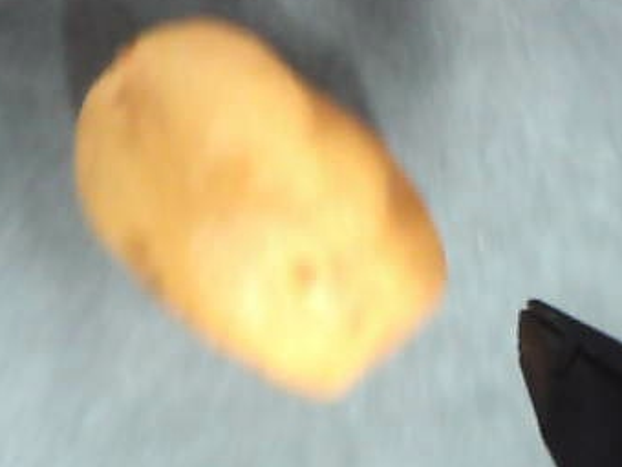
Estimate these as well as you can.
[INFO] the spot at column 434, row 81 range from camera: 23.7 cm
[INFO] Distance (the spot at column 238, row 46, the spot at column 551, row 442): 9.8 cm
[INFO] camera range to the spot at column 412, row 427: 24.6 cm
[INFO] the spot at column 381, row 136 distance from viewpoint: 23.4 cm
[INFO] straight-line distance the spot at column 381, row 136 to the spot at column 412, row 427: 8.3 cm
